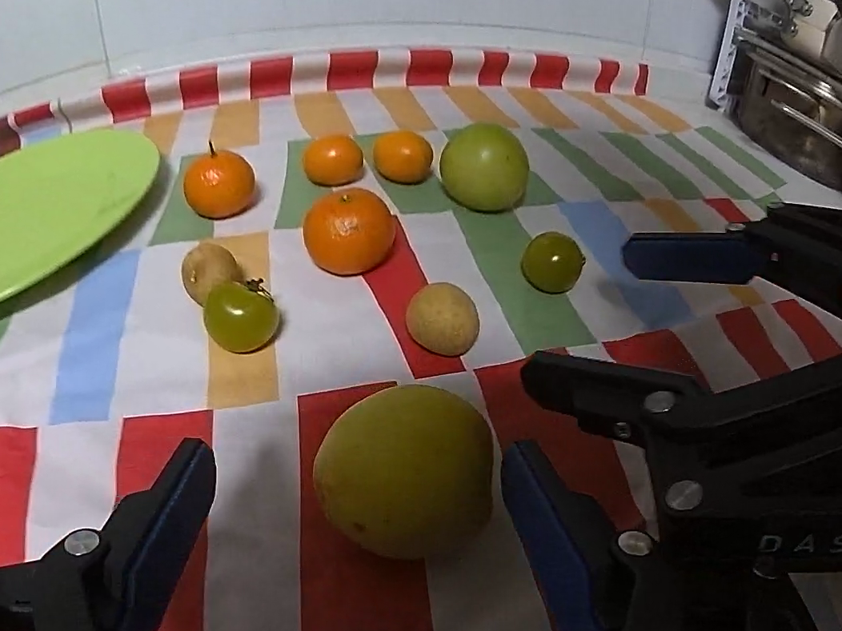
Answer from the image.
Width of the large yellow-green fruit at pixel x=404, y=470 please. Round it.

5 centimetres

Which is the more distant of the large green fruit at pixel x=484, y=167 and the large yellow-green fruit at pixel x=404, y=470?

The large green fruit

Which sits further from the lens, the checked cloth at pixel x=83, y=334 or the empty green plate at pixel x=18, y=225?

The empty green plate

